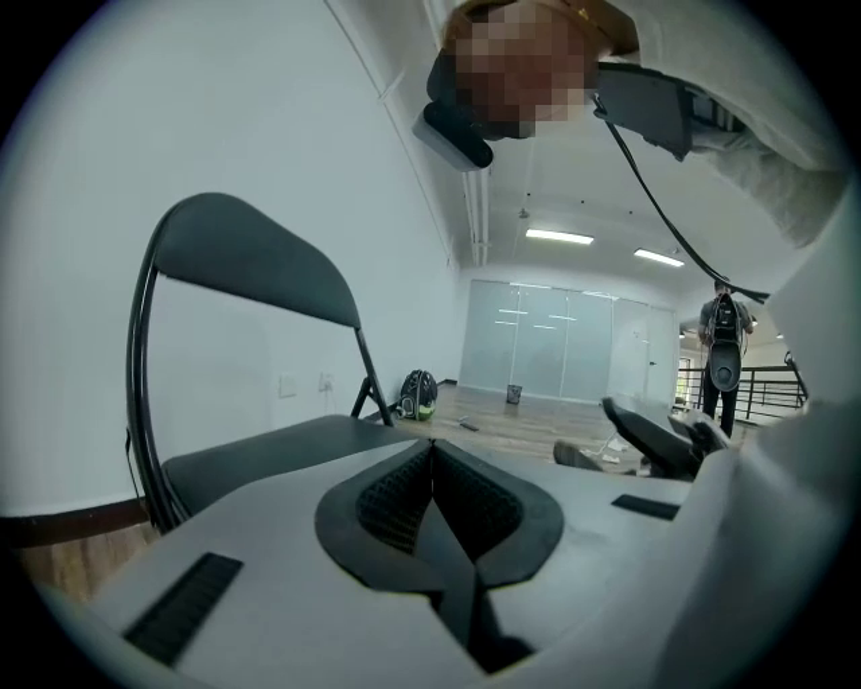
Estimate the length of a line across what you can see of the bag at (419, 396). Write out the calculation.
Real size ≈ 29.8 cm
Opposite edges: (400, 388), (435, 404)
Size in pixels = √((435 − 400)² + (404 − 388)²) = 38 px
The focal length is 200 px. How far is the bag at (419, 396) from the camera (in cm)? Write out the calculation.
Depth = focal length × real size ÷ size in pixels = 200 × 29.8 ÷ 38 = 156.8 cm
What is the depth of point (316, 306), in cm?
36.9
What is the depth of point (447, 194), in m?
2.292
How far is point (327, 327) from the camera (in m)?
0.844
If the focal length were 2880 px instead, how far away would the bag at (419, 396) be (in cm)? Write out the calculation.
Depth = focal length × real size ÷ size in pixels = 2880 × 29.8 ÷ 38 = 2258.5 cm
